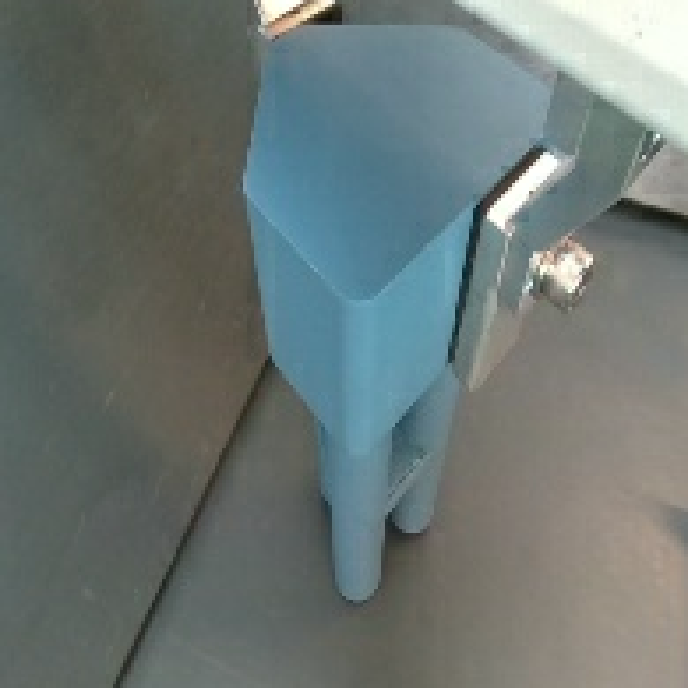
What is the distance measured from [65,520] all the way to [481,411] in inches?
7.10

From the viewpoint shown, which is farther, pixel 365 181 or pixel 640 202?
pixel 640 202

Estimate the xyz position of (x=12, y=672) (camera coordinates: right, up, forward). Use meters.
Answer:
(-0.111, -0.082, 0.182)

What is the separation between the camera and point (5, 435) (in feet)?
0.626

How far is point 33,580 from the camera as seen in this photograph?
19.0 cm

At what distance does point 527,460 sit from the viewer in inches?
9.80

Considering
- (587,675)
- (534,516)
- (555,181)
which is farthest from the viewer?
(534,516)

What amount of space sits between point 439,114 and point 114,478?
0.517 ft

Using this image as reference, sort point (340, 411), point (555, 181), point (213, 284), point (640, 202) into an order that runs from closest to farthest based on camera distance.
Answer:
1. point (555, 181)
2. point (340, 411)
3. point (213, 284)
4. point (640, 202)

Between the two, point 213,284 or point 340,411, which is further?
point 213,284

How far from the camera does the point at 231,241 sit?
26.7 centimetres

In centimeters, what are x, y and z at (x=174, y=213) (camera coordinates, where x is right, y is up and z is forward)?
(-7.6, 4.4, 24.9)

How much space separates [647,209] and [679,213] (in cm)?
1.6

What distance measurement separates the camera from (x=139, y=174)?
0.240 m

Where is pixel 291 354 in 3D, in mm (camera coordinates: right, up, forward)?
(-15, -2, 156)

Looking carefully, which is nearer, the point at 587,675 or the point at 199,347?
the point at 587,675

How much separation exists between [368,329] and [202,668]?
5.57 inches

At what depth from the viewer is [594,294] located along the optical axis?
0.295 m

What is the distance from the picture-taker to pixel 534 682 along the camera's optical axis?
0.205 m

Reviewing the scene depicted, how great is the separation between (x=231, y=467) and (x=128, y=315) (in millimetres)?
68

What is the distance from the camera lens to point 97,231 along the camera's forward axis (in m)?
0.224

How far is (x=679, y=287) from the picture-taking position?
11.60 inches

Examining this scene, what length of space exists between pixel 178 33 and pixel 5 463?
0.540 ft
